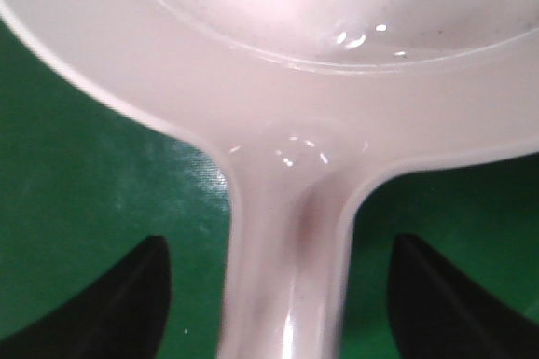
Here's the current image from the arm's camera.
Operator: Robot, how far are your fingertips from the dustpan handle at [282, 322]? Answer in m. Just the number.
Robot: 0.015
